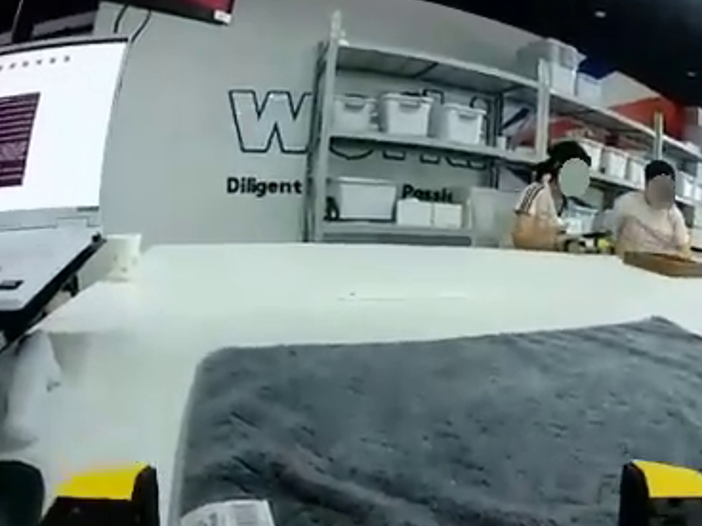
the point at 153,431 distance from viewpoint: 25.5 centimeters
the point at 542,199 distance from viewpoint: 186.9 centimeters
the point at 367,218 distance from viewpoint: 264.1 centimeters
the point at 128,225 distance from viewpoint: 257.7 centimeters
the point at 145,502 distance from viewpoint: 8.1 centimeters
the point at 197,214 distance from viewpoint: 272.8 centimeters
